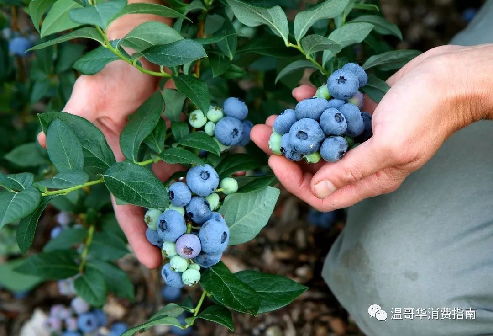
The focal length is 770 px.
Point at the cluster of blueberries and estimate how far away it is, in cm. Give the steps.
Position in the image: (191, 225)
Endpoints: (173, 286), (208, 164)
Size in pixels = √((208 - 173)² + (286 - 164)²) = 127 px
True size ≈ 7.5 cm
Distance = focal length · true size / size in pixels = 770 · 7.5 / 127 = 45.5 cm
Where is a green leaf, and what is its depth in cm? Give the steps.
Position in the image: (85, 137)
Endpoints: (49, 112), (112, 163)
Size in pixels = √((112 - 49)² + (163 - 112)²) = 81 px
True size ≈ 4.9 cm
Distance = focal length · true size / size in pixels = 770 · 4.9 / 81 = 46.6 cm
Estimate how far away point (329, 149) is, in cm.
44.5
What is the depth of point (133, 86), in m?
0.555
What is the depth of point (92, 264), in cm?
59.6
